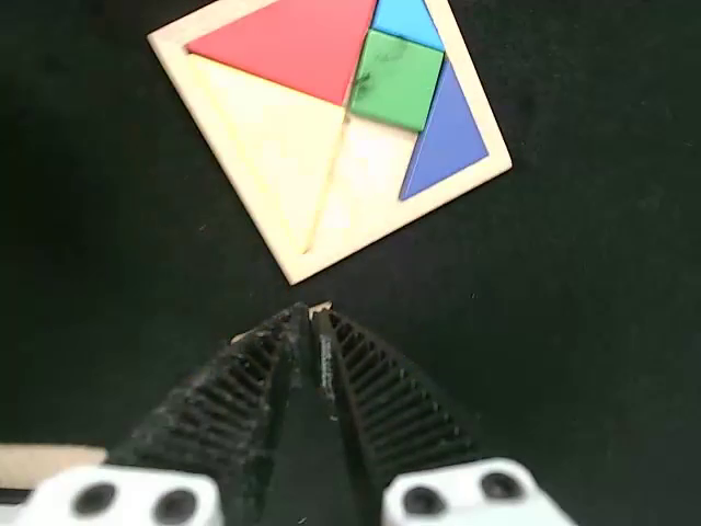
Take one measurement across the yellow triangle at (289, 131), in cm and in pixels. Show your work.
Physical size ≈ 4.9 cm
Opposite edges: (242, 155), (338, 107)
Apparent size = √((338 - 242)² + (155 - 107)²) = 107 px
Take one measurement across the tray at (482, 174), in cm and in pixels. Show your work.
Physical size ≈ 12.8 cm
Opposite edges: (218, 161), (459, 31)
Apparent size = √((459 - 218)² + (161 - 31)²) = 274 px
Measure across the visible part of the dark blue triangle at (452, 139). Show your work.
Physical size ≈ 3.3 cm
Opposite edges: (425, 130), (486, 150)
Apparent size = √((486 - 425)² + (150 - 130)²) = 64 px
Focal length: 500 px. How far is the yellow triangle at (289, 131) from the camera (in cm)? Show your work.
Distance = focal length × physical size / apparent size = 500 × 4.9 / 107 = 22.9 cm
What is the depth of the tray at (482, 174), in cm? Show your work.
Distance = focal length × physical size / apparent size = 500 × 12.8 / 274 = 23.4 cm
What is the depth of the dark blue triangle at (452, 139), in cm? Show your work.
Distance = focal length × physical size / apparent size = 500 × 3.3 / 64 = 25.8 cm
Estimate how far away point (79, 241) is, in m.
0.218
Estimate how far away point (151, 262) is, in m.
0.225
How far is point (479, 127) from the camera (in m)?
0.245
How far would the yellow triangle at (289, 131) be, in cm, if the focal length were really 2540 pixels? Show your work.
Distance = focal length × physical size / apparent size = 2540 × 4.9 / 107 = 116.3 cm
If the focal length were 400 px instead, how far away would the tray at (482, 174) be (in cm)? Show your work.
Distance = focal length × physical size / apparent size = 400 × 12.8 / 274 = 18.7 cm
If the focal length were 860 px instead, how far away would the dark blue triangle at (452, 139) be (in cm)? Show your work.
Distance = focal length × physical size / apparent size = 860 × 3.3 / 64 = 44.3 cm
